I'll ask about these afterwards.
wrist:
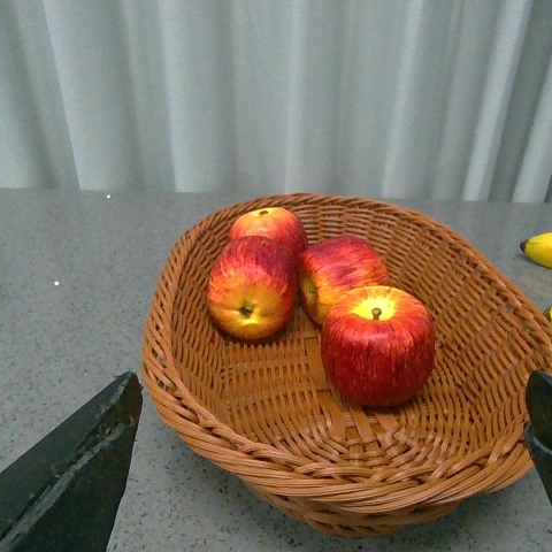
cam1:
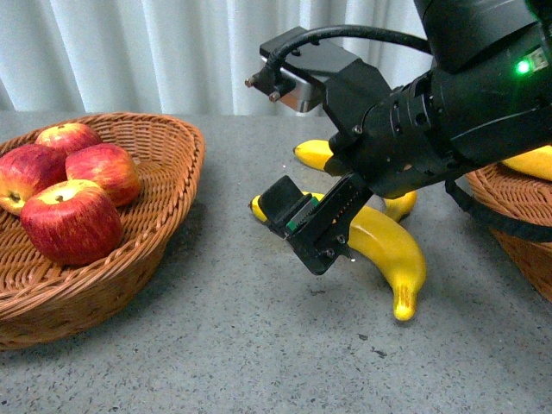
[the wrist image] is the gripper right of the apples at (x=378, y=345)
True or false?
False
